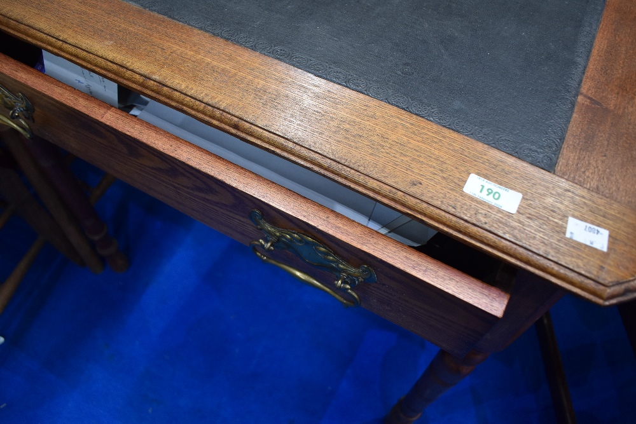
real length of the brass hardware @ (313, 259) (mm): 130
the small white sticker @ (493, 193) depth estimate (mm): 569
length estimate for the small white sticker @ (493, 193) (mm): 49
